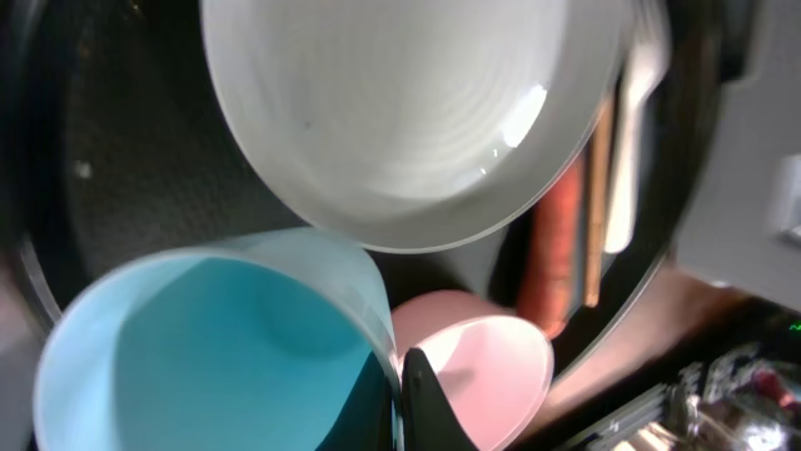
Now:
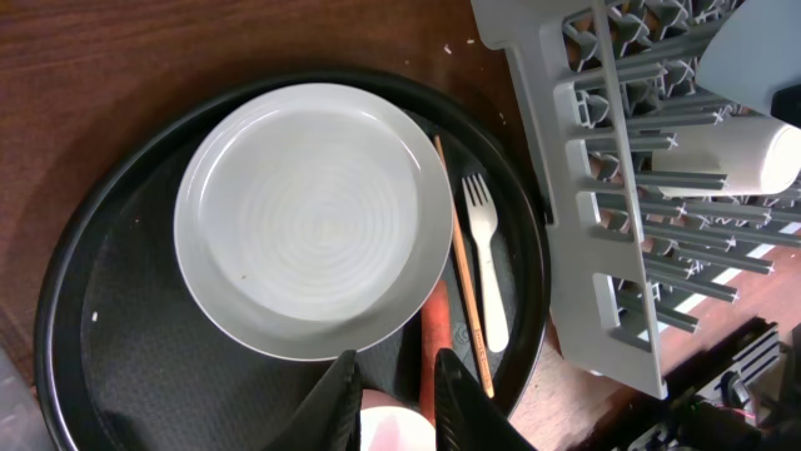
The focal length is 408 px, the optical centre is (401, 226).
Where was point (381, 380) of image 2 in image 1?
[470, 276]
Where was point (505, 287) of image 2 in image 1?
[642, 171]
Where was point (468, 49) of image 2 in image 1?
out of view
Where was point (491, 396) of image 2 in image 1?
[594, 305]
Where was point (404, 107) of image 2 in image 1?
out of view
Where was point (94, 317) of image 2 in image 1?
[85, 171]
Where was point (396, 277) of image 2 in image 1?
[514, 144]
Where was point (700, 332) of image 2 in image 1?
out of view
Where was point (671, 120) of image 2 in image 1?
out of view
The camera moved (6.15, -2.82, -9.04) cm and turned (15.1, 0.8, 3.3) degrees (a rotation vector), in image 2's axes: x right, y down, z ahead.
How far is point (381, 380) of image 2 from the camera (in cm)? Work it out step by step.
Same point in image 1: (470, 276)
Lens distortion: small
With the camera's turn undone = (470, 276) rotated by (-15.1, -0.8, -3.3) degrees = (475, 387)
Disparity in x = 475 - 381 = 94 px
Pixels from centre = 475 - 401 = 74 px
Depth = (focal length * move right - pixels from centre * move ahead) / disparity = (408 * 6.15 - 74 * (-9.04)) / 94 = (2509.2 - (-668.96)) / 94 = 3178.16 / 94 = 33.8 cm
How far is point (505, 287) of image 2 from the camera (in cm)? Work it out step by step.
Same point in image 1: (642, 171)
Lens distortion: small
With the camera's turn undone = (642, 171) rotated by (-15.1, -0.8, -3.3) degrees = (633, 266)
Disparity in x = 633 - 505 = 128 px
Pixels from centre = 633 - 401 = 232 px
Depth = (focal length * move right - pixels from centre * move ahead) / disparity = (408 * 6.15 - 232 * (-9.04)) / 128 = (2509.2 - (-2097.28)) / 128 = 4606.48 / 128 = 36.0 cm
